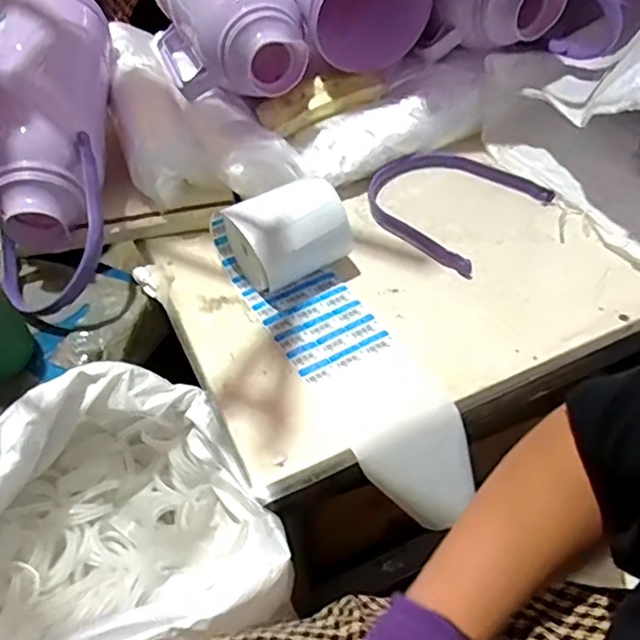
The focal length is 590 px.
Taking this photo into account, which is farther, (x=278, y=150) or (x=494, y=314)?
(x=278, y=150)

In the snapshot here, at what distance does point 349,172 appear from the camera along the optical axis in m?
0.772

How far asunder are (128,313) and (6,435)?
202 millimetres

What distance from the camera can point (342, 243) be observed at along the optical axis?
64.5 cm

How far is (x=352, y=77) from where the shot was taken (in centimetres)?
81.6

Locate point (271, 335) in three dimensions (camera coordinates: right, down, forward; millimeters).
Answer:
(-52, 16, 631)

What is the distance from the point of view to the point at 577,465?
1.287 feet

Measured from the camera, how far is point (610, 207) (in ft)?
2.523

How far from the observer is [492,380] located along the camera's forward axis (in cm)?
58.3

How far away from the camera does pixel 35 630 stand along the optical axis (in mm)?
548

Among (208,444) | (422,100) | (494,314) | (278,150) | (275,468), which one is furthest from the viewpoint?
(422,100)

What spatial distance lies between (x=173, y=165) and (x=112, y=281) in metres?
0.161

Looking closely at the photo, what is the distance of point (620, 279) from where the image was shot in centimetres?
68.1

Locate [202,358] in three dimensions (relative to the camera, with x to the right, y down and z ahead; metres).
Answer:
(-0.124, 0.040, 0.616)

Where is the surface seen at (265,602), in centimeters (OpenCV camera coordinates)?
(-4.7, 24.1, 49.9)

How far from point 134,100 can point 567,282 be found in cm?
58.4

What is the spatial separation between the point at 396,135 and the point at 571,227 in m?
0.258

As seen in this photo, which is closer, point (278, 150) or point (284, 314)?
point (284, 314)

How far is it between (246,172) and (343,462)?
380 millimetres

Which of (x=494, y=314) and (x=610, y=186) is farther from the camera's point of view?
(x=610, y=186)

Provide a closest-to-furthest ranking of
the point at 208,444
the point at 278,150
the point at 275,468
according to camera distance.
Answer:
1. the point at 275,468
2. the point at 208,444
3. the point at 278,150

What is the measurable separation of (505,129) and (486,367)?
0.424 metres

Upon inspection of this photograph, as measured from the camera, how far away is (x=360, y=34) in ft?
2.803
